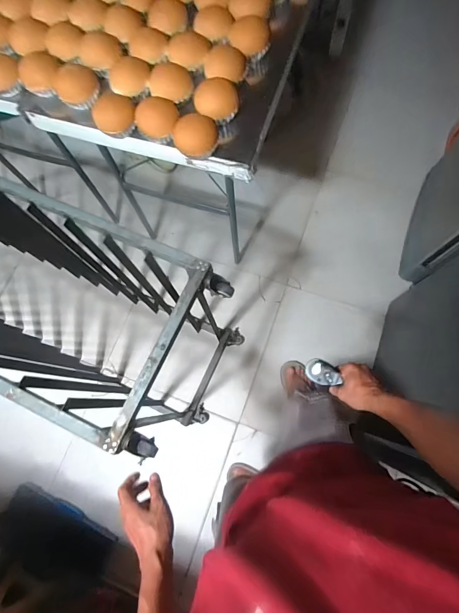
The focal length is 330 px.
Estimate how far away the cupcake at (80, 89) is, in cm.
78.5
